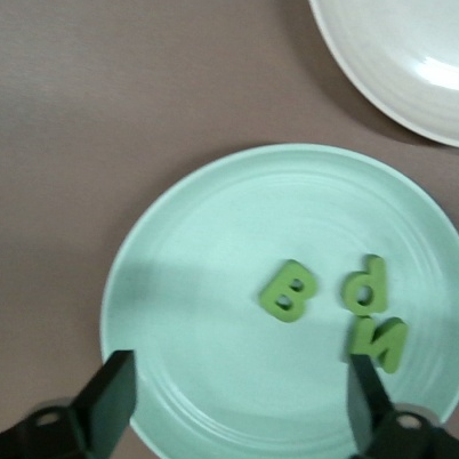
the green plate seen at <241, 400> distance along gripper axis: 3.4in
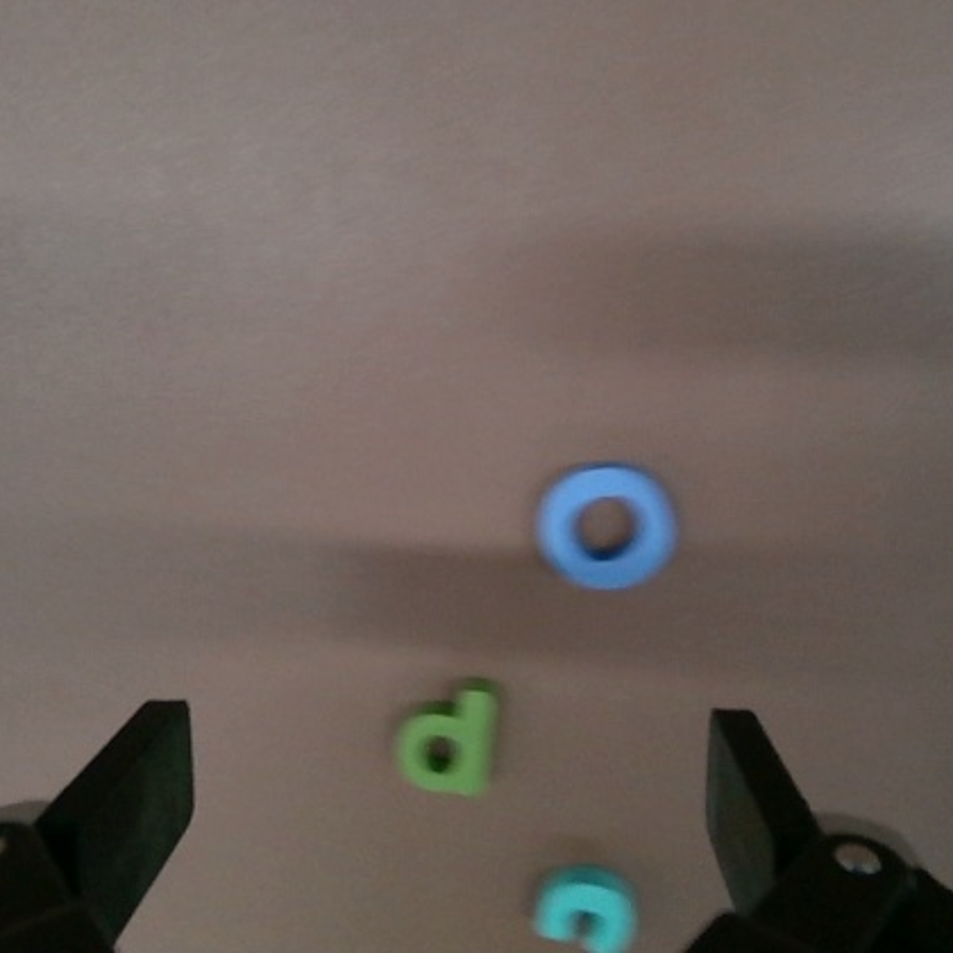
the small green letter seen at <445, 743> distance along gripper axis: 3.4in
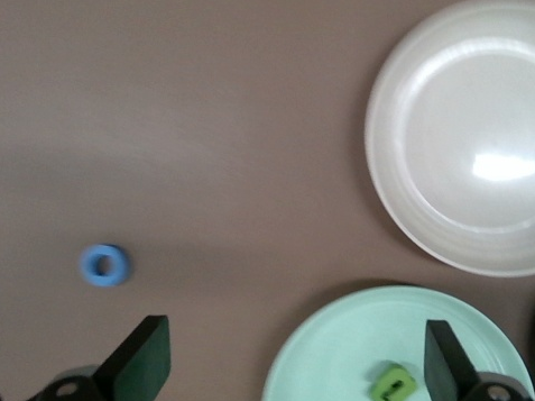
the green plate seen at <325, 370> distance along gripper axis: 5.7in
